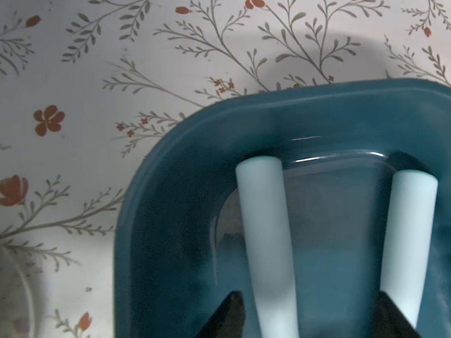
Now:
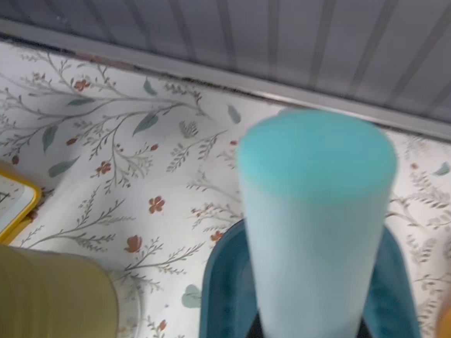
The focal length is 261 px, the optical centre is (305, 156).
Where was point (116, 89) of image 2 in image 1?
out of view
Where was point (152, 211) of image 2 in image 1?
[42, 131]
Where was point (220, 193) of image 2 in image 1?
[166, 94]
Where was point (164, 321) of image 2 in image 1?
[86, 315]
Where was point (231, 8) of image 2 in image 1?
out of view
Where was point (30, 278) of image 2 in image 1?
out of view
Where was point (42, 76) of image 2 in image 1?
out of view
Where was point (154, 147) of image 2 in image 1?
[33, 20]
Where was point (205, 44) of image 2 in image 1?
out of view
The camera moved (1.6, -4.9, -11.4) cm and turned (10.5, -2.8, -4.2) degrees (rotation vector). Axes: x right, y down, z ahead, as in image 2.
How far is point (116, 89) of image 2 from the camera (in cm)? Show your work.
In image 1: out of view, so can't triangulate
Estimated depth ≈ 31.5 cm
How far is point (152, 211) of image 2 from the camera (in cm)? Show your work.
In image 1: (42, 131)
Lens distortion: small
With the camera's turn undone = (42, 131) rotated by (-10.5, 2.8, 4.2) degrees = (69, 161)
Shift in x = 69 − 152 = -83 px
Pixels from centre = 69 − 305 = -236 px
Depth = (focal length × move right − pixels from centre × move ahead) ÷ shift = (261 × 1.6 − (-236) × (-11.4)) ÷ (-83) = (417.6 − 2690.4) ÷ (-83) = -2272.8 ÷ (-83) = 27.4 cm
